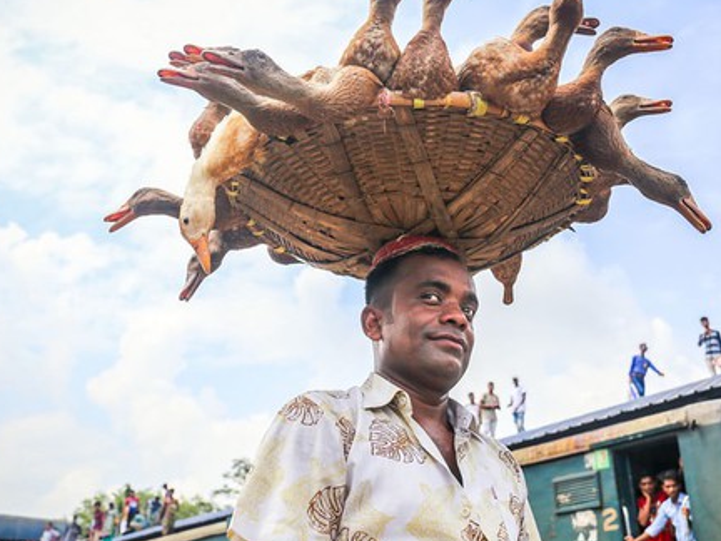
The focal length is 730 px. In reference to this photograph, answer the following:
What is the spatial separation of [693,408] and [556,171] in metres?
4.80

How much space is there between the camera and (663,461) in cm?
689

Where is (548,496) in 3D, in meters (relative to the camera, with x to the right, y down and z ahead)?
(1.83, 2.21, 6.90)

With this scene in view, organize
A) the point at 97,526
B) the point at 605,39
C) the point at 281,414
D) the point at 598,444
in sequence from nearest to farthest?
the point at 281,414 < the point at 605,39 < the point at 598,444 < the point at 97,526

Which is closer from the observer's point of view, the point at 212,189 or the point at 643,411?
the point at 212,189

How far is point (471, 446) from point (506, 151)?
0.84m

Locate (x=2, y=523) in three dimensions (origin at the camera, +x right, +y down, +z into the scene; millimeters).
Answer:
(-17210, 12228, 36316)

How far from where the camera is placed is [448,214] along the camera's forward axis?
218 centimetres

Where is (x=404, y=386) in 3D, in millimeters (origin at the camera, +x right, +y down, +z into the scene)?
(124, 323, 2008)

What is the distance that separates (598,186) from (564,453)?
5113mm

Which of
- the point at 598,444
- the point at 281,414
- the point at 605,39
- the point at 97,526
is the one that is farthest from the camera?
the point at 97,526

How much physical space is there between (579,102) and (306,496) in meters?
1.27

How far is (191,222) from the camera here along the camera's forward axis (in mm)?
2044

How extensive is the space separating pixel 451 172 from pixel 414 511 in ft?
3.17

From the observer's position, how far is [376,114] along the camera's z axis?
74.8 inches

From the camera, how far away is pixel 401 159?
2.03 m

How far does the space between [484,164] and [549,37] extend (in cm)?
38

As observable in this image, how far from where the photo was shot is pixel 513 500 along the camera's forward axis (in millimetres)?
2027

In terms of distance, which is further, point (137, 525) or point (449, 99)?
point (137, 525)

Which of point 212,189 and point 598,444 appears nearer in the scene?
point 212,189

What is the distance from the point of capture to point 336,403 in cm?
176

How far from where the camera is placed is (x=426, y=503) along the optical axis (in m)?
1.59

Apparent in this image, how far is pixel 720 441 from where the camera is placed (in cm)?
575
